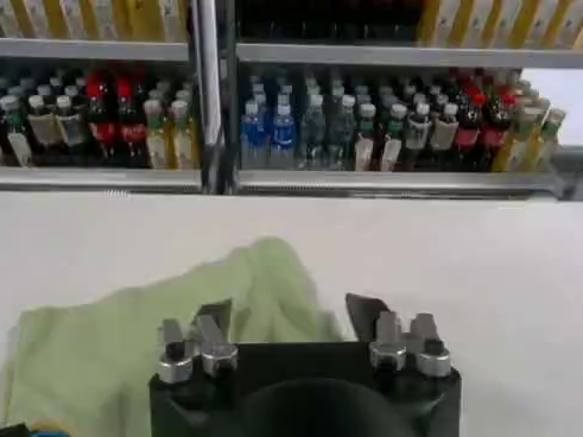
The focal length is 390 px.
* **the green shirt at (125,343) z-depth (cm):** 20.8
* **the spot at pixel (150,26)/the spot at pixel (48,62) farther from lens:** spot at pixel (48,62)
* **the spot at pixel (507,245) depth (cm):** 29.1
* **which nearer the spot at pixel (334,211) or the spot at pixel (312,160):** spot at pixel (334,211)
